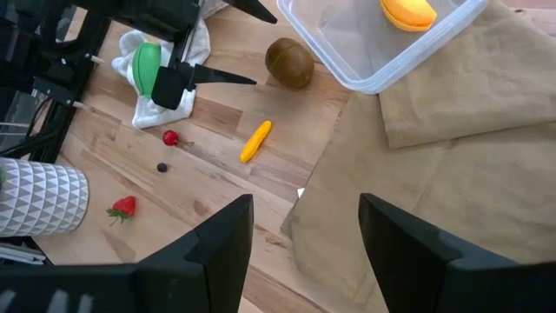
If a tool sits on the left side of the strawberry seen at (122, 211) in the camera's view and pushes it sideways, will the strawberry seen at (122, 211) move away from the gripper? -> no
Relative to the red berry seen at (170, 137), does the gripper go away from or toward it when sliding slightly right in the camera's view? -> away from
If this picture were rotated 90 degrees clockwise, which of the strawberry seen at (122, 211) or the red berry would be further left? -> the strawberry
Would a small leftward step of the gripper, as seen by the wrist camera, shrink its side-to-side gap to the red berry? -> yes
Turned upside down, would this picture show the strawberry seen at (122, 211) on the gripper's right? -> yes
